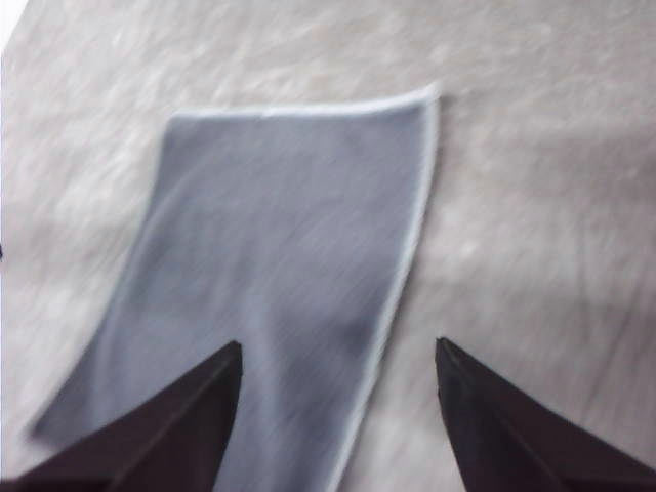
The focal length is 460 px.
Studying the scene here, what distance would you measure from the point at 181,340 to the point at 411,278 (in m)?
0.147

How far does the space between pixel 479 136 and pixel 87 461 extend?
193mm

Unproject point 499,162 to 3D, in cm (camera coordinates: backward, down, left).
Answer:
(-20.2, -3.6, -7.1)

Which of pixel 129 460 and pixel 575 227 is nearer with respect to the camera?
pixel 129 460

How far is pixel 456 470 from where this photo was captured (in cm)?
16.9

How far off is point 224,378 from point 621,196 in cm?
15.2

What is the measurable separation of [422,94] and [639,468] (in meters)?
0.202

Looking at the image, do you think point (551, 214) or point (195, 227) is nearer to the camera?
point (551, 214)

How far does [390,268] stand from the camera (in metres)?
0.214

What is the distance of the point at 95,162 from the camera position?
1.396 ft

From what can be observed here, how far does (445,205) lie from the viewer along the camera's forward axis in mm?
209

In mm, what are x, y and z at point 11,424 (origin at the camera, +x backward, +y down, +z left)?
(-351, 137, 247)

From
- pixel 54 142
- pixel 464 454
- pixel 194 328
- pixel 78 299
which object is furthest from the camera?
pixel 54 142

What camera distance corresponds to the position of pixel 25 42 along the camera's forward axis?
0.717 meters

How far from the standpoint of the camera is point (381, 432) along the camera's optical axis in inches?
7.44

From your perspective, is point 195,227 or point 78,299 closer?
point 195,227

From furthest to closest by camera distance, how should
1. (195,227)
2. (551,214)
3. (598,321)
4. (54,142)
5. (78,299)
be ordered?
1. (54,142)
2. (78,299)
3. (195,227)
4. (551,214)
5. (598,321)

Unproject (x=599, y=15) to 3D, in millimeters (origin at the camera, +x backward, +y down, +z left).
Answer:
(-200, -98, -113)

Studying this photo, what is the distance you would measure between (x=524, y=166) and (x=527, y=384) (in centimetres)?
8.8

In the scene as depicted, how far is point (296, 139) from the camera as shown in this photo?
281 mm

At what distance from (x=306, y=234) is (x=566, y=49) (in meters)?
0.148

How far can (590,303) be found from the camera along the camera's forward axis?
164 millimetres

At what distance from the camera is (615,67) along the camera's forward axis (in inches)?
7.40
